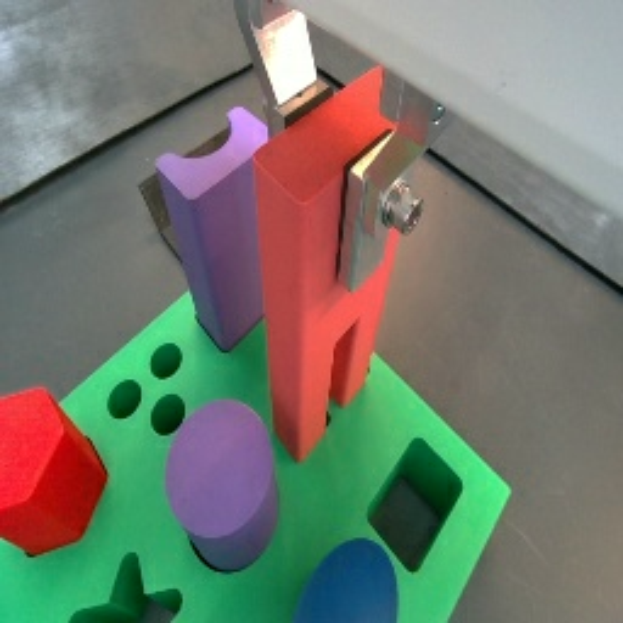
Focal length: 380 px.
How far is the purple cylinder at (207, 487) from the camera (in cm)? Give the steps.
Real size ≈ 4.7 cm
Opposite edges: (169, 492), (273, 479)
Size in the image = √((273 - 169)² + (492 - 479)²) = 105 px
Distance from the camera = focal length · real size / size in the image = 380 · 4.7 / 105 = 17.0 cm
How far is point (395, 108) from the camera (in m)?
0.103
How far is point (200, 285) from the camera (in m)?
0.235
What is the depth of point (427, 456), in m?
0.239
